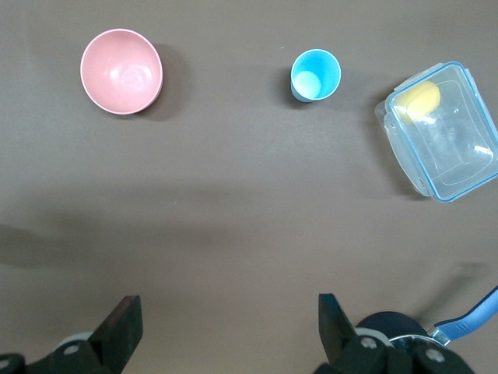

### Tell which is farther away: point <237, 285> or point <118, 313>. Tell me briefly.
point <237, 285>

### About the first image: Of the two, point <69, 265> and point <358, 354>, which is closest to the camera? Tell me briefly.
Looks like point <358, 354>.

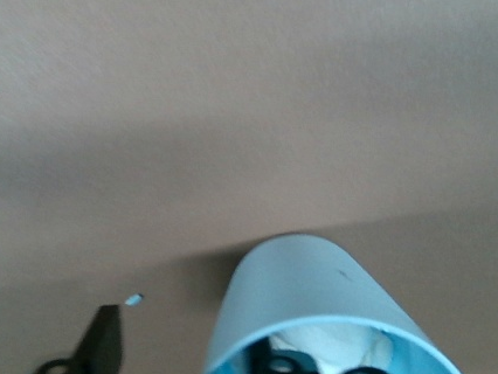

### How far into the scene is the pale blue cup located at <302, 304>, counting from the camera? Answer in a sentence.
The depth is 5.1 inches.

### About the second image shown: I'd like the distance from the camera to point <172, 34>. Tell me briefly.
Looks like 6.8 inches.

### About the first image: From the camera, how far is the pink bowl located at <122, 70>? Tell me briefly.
Close to 20.5 inches.

